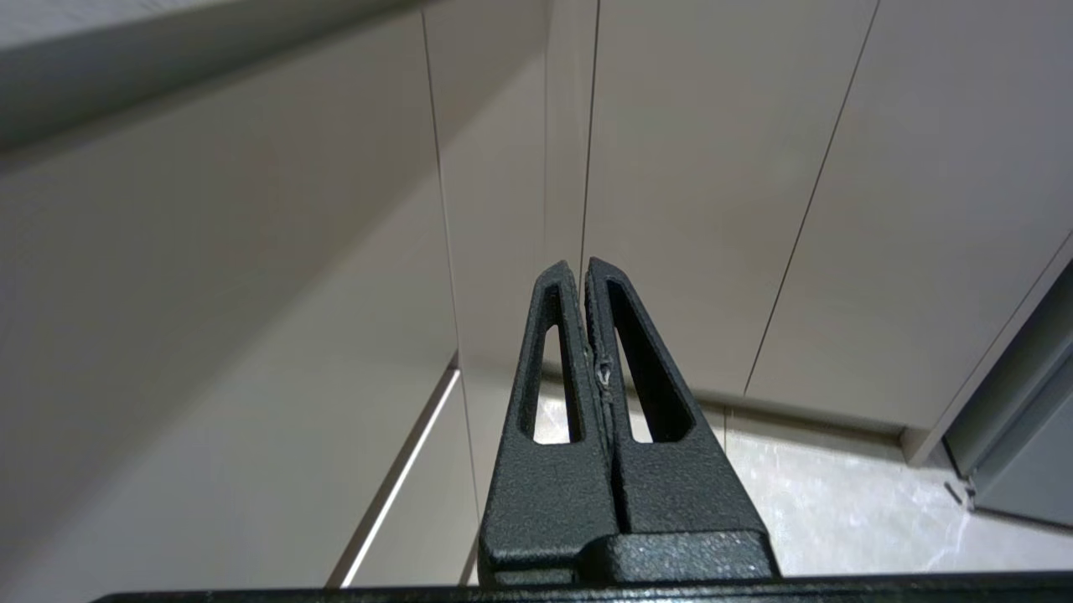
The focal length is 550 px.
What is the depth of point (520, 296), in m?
0.791
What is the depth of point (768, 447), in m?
1.034
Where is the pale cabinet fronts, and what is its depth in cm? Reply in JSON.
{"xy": [687, 167], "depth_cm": 77.1}
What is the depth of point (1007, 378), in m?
0.866
